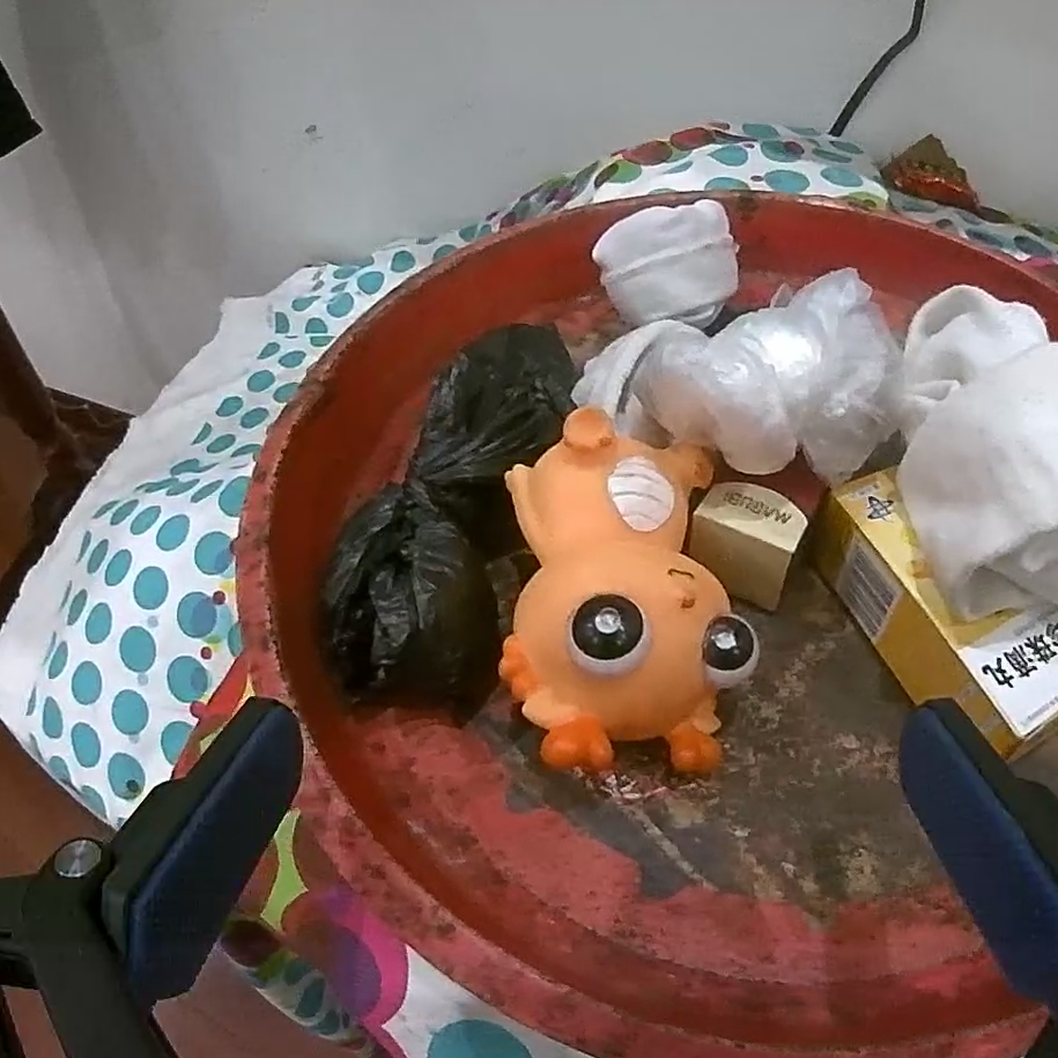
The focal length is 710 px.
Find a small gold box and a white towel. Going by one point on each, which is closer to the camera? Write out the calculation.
Small gold box: pixel (747, 535), depth ~ 17.9 cm
White towel: pixel (1019, 478), depth ~ 13.3 cm
Compare the depths: 13.3 < 17.9
Closer: white towel
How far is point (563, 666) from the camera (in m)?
0.144
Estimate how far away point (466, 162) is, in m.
0.529
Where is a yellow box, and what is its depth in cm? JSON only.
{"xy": [949, 640], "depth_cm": 15.2}
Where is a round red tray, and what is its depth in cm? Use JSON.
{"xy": [834, 963], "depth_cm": 12.8}
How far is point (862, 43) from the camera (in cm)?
36.1
